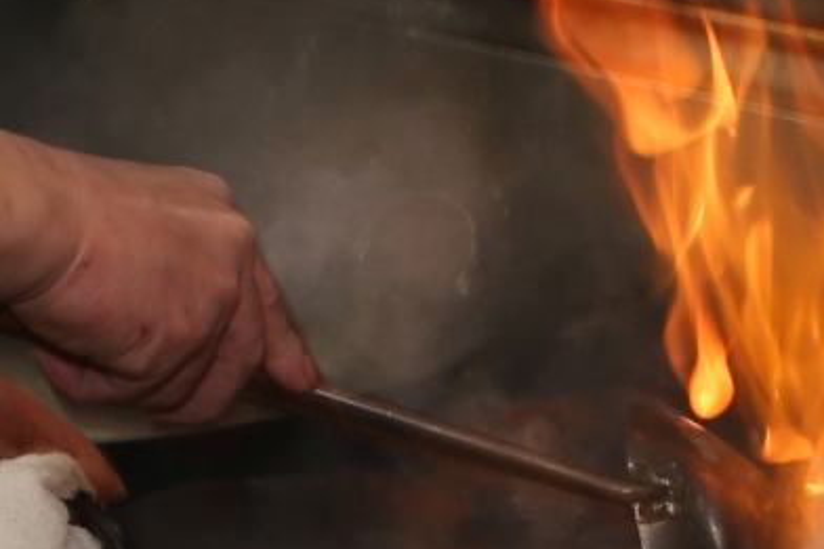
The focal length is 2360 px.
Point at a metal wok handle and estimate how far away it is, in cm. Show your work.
Location: (448, 442)
Endpoints: (255, 383), (654, 497)
Span in pixels = sqrt((654 - 255)**2 + (497 - 383)**2) = 415 px
True span ~ 20.1 cm
Depth = focal length * true span / span in pixels = 2360 * 20.1 / 415 = 114.3 cm
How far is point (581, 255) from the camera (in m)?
1.43
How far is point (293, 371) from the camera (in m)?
1.11
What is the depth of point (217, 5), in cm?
140.8
